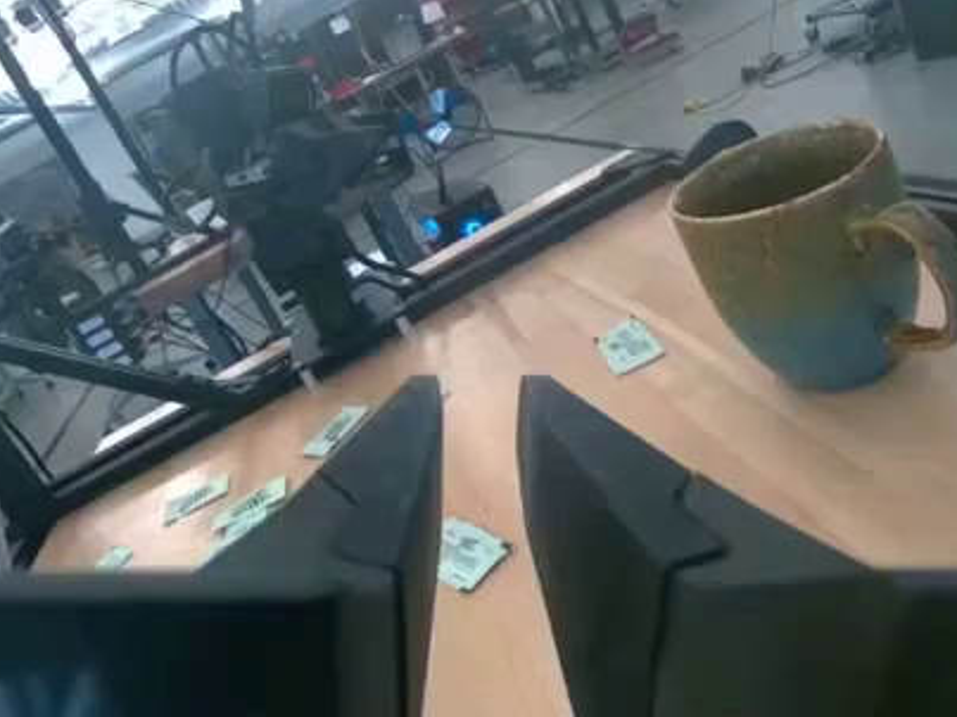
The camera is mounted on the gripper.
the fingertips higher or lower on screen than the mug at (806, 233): Lower.
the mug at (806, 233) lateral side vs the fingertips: Right.
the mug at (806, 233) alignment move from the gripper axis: 15.8 cm to the right, then 3.9 cm down.
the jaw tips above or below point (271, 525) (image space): Above.
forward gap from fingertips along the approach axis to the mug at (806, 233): 22.6 cm.
